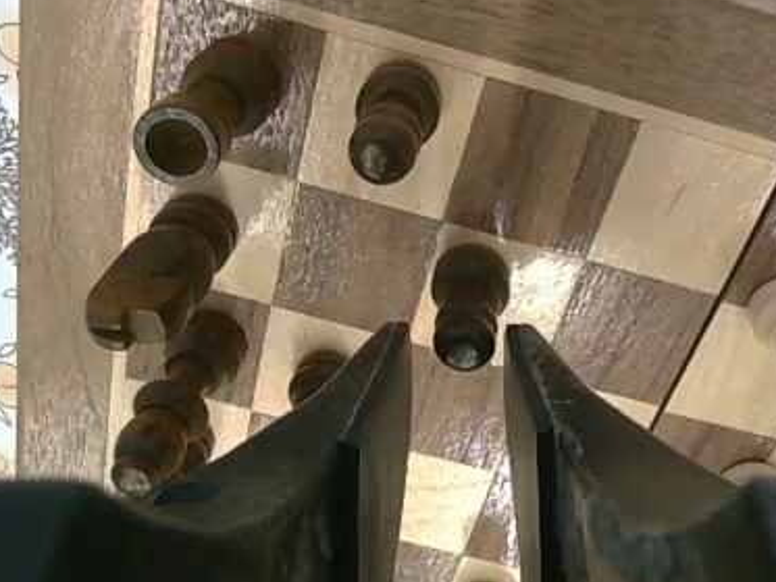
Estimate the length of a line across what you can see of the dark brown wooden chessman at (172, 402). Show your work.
True size ≈ 1.4 cm
Opposite edges: (140, 389), (207, 418)
Size in pixels = √((207 - 140)² + (418 - 389)²) = 73 px
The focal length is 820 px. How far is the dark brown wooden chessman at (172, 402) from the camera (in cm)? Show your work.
Distance from the camera = focal length · true size / size in pixels = 820 · 1.4 / 73 = 15.7 cm
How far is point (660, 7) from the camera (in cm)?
13.9
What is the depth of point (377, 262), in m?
0.167
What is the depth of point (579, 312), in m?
0.170
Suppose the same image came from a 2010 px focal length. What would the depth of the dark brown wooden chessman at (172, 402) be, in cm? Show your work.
Distance from the camera = focal length · true size / size in pixels = 2010 · 1.4 / 73 = 38.5 cm
